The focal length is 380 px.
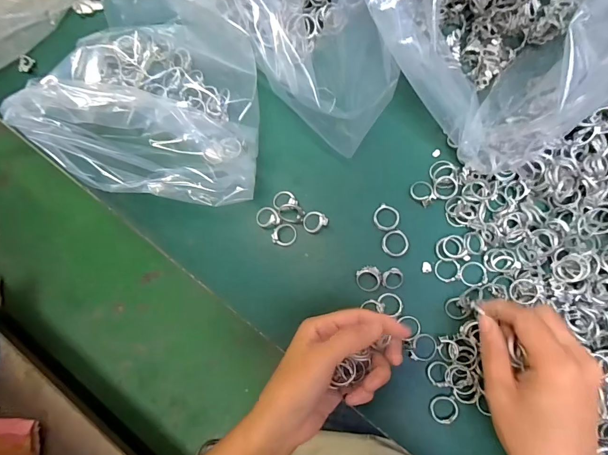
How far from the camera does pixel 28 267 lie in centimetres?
114.6

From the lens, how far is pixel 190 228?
0.352m

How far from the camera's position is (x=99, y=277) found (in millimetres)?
1153

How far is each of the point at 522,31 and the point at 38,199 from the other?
125.7cm

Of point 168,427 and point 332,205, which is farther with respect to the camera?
point 168,427

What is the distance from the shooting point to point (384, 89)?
339mm

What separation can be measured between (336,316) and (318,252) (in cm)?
7.6

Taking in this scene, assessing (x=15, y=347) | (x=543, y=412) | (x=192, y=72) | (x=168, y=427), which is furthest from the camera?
(x=168, y=427)

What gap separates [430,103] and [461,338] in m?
0.192

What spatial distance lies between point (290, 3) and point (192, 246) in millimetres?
233

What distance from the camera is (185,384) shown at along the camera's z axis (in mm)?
1056

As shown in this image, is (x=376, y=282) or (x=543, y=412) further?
(x=376, y=282)

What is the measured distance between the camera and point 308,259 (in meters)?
0.342

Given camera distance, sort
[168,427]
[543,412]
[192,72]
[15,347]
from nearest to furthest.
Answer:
[543,412] < [192,72] < [15,347] < [168,427]

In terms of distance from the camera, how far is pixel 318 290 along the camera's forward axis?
339 millimetres

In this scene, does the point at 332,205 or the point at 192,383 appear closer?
the point at 332,205

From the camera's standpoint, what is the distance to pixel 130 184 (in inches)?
12.69

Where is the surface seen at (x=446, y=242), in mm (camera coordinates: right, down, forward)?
(122, 14, 324)

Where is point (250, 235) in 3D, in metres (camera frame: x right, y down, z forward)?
(-0.048, 0.009, 0.345)

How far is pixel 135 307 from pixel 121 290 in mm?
118

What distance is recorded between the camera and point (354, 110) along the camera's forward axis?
336 mm

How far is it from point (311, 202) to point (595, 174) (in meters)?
0.229

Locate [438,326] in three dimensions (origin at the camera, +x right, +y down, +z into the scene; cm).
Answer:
(11.6, 8.6, 31.9)
